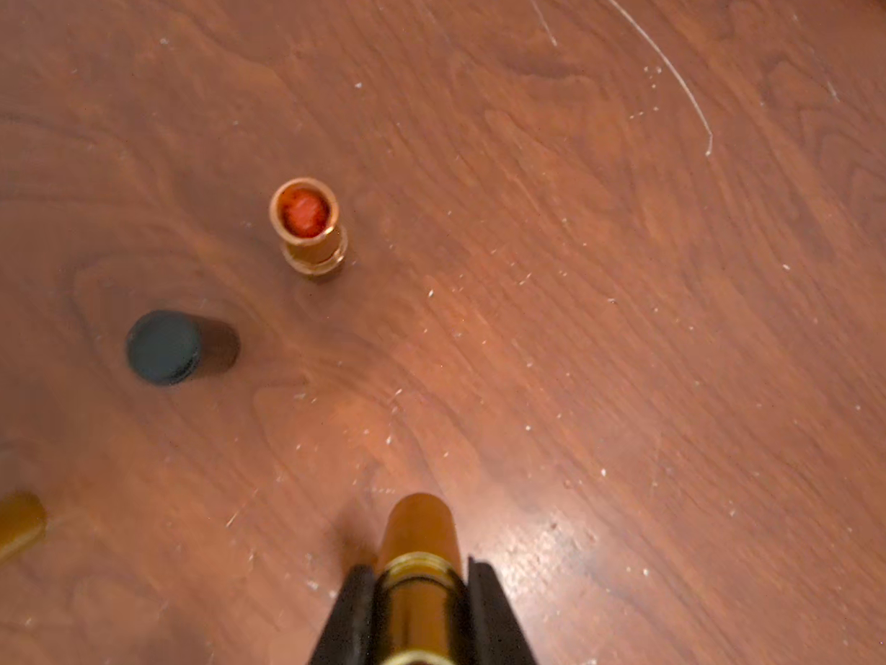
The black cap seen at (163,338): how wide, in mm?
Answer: I'd put it at 20 millimetres.
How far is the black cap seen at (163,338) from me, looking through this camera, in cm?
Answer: The camera is 13.5 centimetres from the black cap seen at (163,338).
